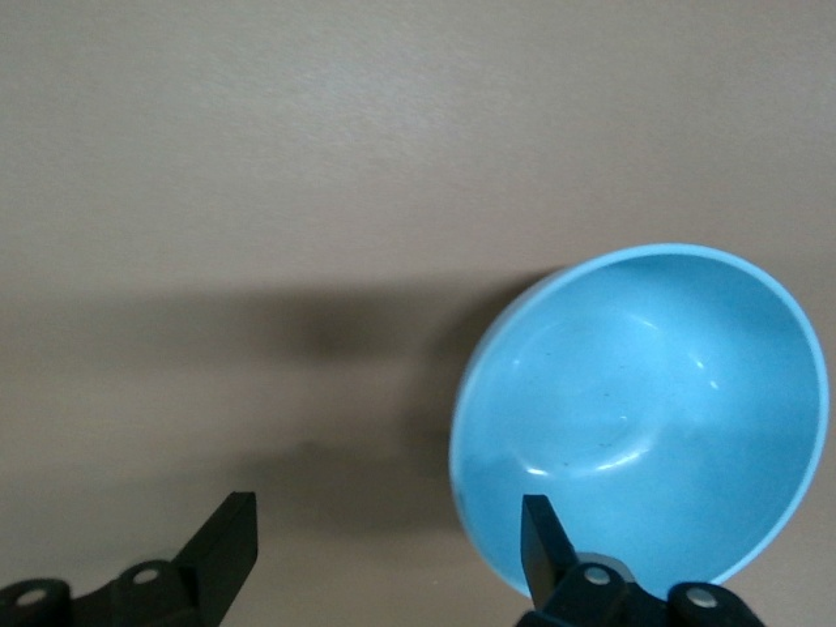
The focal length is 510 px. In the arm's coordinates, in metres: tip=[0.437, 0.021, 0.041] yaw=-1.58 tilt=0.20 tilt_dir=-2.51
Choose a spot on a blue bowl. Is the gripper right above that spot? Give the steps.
Blue bowl: pixel (645, 391)
Where the gripper would land: (382, 434)
Offset right in the picture: about 0.113 m
Offset up in the picture: about 0.016 m
Picture right, in the arm's axes = (cos(yaw), sin(yaw)) = (cos(-1.58), sin(-1.58)) = (-0.009, -1.000)
Picture up, in the arm's axes = (-sin(yaw), cos(yaw)) = (1.000, -0.009)
Move = offset right * picture right + offset up * picture up = 0.113 * (-0.009, -1.000) + 0.016 * (1.000, -0.009) = (0.015, -0.113) m
New position = tip + move = (0.437, 0.021) + (0.015, -0.113) = (0.452, -0.092) m
Length of the move = sqrt(0.015^2 + (-0.113)^2) = 0.114 m
Lined up (within 0.02 m)? 0.114 >= 0.02, so no
